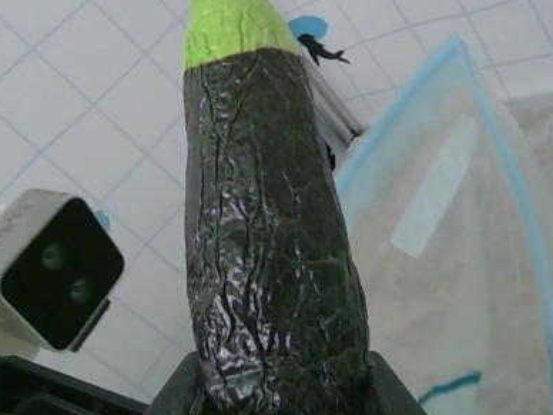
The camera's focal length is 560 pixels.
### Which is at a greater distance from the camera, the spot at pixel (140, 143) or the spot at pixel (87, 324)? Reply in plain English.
Probably the spot at pixel (140, 143).

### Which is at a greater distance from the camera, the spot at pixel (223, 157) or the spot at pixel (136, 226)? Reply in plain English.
I think the spot at pixel (136, 226).

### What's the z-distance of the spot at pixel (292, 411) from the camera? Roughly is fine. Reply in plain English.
Maybe 0.07 m.

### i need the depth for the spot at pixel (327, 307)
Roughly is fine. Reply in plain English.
Close to 0.08 m.

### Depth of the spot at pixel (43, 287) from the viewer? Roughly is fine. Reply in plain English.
Roughly 0.18 m.

